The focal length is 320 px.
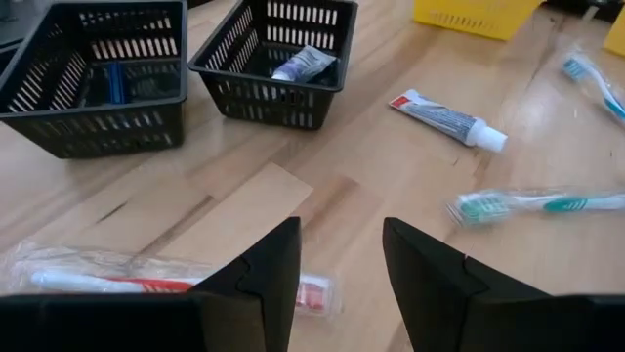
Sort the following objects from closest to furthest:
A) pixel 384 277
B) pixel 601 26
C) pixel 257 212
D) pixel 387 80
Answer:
pixel 384 277, pixel 257 212, pixel 387 80, pixel 601 26

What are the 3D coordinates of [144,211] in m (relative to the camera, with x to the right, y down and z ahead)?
(-0.112, 0.021, 0.206)

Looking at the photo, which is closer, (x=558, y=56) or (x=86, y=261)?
(x=86, y=261)

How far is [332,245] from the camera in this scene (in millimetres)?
202

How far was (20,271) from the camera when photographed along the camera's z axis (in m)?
0.169

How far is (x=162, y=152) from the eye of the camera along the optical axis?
0.240 m

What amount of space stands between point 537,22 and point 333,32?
1.103 ft

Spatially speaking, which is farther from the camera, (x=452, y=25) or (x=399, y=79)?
(x=452, y=25)

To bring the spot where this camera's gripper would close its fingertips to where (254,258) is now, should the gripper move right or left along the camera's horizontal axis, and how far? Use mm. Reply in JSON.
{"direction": "left", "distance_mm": 25}

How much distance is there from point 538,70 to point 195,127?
0.384m

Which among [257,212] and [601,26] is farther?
[601,26]

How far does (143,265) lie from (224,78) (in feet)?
0.438

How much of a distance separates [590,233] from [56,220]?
36.1 cm

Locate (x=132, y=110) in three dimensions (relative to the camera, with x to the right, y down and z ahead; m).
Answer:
(-0.115, -0.043, 0.197)

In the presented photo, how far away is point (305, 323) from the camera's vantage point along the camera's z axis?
17.1 centimetres

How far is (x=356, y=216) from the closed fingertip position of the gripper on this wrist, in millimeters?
110

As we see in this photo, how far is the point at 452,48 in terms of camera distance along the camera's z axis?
0.382 meters

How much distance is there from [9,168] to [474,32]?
49.4cm

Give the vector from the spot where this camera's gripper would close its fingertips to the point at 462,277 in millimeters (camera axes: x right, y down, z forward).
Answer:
(20, 1, -45)

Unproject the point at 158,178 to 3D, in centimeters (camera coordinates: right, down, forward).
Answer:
(-11.1, -0.1, 22.4)

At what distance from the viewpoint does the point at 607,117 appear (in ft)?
1.036

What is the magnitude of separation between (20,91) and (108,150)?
6.2 cm

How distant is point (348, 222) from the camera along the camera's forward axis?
0.703 ft

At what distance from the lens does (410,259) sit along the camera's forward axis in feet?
0.270

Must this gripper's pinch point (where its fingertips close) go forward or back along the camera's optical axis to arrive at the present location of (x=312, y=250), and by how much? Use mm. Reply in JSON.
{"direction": "forward", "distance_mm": 89}

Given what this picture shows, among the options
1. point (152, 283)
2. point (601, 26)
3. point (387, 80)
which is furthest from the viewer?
point (601, 26)

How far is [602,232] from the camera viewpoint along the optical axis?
0.739 ft
